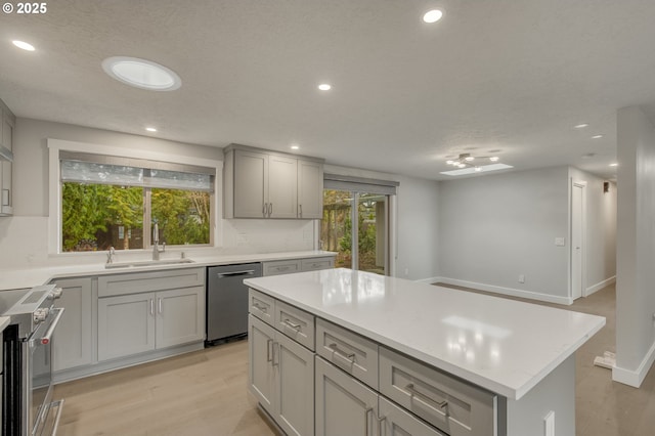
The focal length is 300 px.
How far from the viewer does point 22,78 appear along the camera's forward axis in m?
2.03

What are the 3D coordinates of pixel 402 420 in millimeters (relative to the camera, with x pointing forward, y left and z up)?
(1068, -268, -719)

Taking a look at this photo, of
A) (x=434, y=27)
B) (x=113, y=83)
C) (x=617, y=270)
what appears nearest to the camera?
(x=434, y=27)

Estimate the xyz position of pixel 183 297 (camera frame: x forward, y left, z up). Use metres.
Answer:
(3.08, 1.47, -0.81)

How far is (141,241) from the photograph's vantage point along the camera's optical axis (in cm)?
346

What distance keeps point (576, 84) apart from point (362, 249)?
12.8ft

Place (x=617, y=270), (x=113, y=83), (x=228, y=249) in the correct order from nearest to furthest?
(x=113, y=83) → (x=617, y=270) → (x=228, y=249)

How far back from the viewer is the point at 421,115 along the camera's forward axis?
2.72 metres

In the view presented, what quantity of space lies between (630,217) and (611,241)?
5.83 meters

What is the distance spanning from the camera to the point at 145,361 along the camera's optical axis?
292 centimetres

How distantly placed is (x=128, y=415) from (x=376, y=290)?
6.46 feet

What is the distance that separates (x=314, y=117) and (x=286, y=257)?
179 centimetres

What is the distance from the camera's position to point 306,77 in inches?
79.7

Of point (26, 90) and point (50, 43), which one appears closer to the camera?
point (50, 43)

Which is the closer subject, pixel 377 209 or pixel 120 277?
pixel 120 277

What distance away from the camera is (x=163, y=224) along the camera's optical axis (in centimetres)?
360

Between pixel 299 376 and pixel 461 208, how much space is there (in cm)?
572

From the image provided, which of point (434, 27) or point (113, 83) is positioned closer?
point (434, 27)

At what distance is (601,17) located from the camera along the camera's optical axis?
1.42 meters

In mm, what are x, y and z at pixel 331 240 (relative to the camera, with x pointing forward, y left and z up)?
(5137, -61, -376)

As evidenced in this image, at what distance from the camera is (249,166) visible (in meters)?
3.81

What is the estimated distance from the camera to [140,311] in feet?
9.37

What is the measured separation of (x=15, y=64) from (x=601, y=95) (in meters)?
4.03
